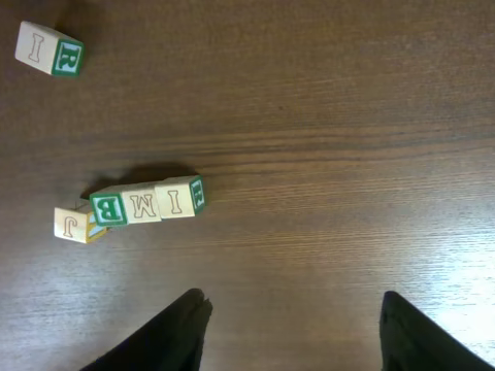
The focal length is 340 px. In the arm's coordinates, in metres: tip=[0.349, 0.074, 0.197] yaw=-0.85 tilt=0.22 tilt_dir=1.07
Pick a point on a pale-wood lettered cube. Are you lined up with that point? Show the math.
Pale-wood lettered cube: pixel (47, 51)
Spot straight below the gripper: (310, 173)
Offset right in the image ≈ -0.206 m
Offset up in the image ≈ 0.099 m
Image right, in the arm's axes = (cos(yaw), sin(yaw)) = (cos(-0.85), sin(-0.85)) = (0.660, -0.751)
Image up, in the arm's axes = (-sin(yaw), cos(yaw)) = (0.751, 0.660)
Move = offset right * image right + offset up * image up = -0.206 * (0.660, -0.751) + 0.099 * (0.751, 0.660) = (-0.062, 0.220) m
Target = tip + move = (0.349, 0.074) + (-0.062, 0.220) = (0.287, 0.294) m
Length of the move = sqrt((-0.062)^2 + 0.220^2) = 0.229 m
Lined up (within 0.02 m)? 0.229 >= 0.02, so no
